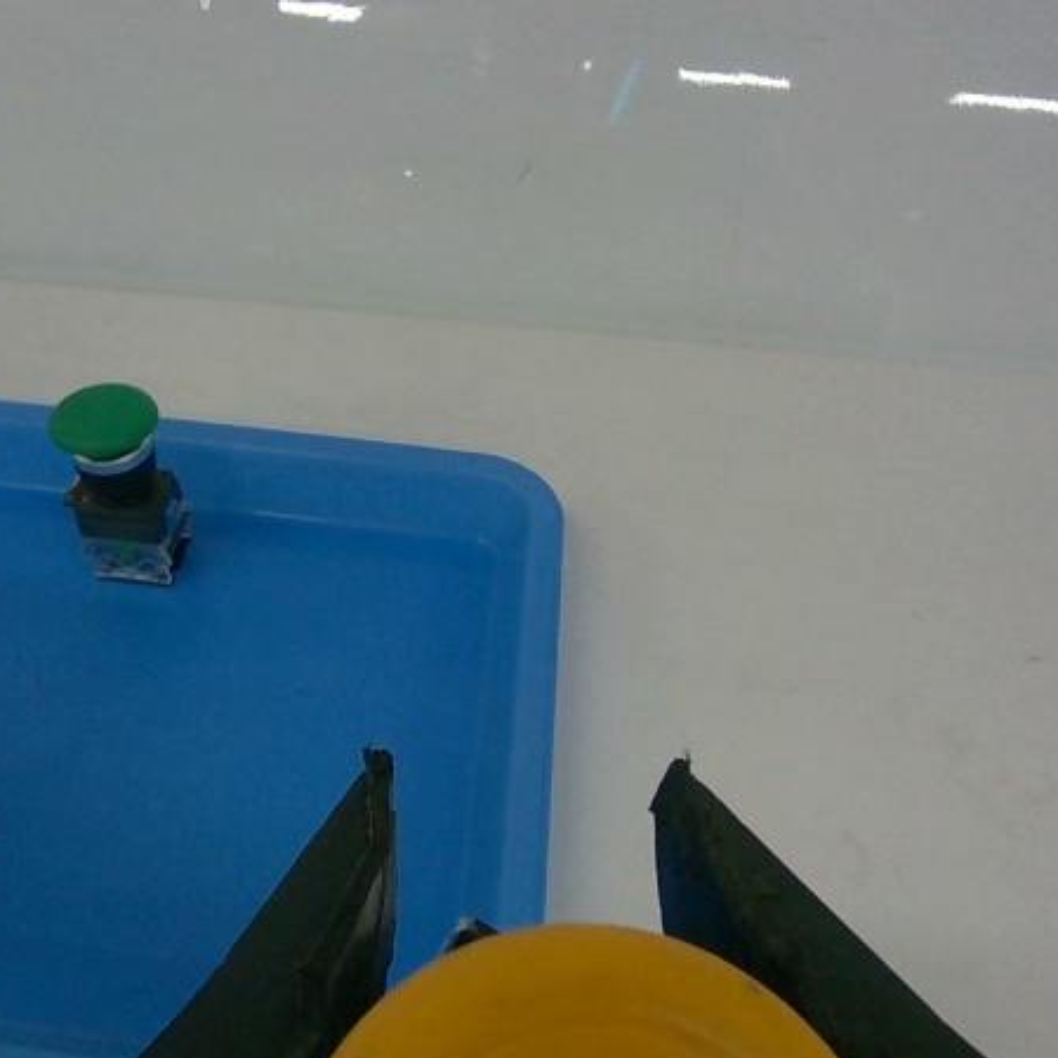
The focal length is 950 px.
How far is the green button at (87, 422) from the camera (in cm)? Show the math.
True size ≈ 3.7 cm
Endpoints: (50, 422), (156, 422)
Apparent size = 156 - 50 = 106 px
Distance = focal length × true size / apparent size = 950 × 3.7 / 106 = 33.2 cm
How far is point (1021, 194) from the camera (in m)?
0.49
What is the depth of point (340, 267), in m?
0.54
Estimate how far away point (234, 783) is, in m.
0.33
